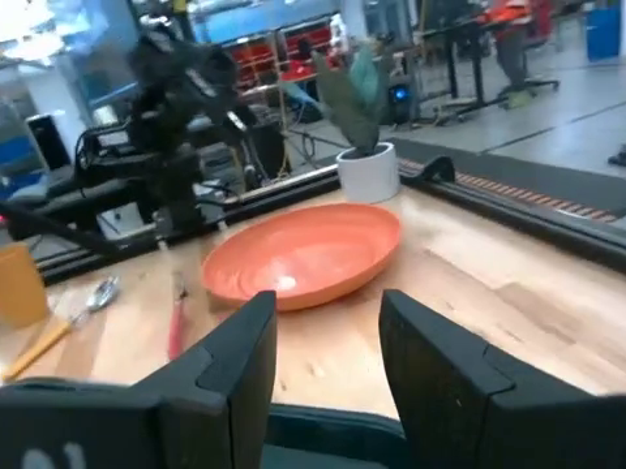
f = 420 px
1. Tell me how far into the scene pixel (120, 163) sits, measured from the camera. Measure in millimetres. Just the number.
715
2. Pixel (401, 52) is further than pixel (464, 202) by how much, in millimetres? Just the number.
3798
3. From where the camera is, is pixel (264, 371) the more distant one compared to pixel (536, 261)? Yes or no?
no
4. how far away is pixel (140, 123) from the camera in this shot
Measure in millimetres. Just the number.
643
